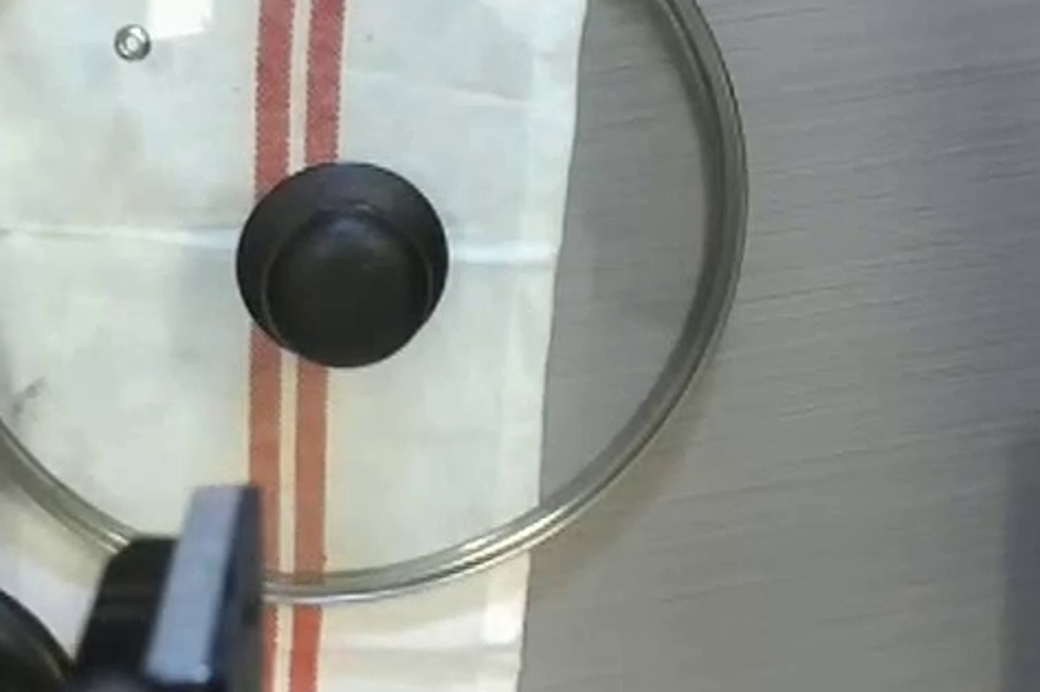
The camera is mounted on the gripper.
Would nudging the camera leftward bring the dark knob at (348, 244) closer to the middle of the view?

Yes

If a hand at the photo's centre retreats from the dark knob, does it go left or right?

Right

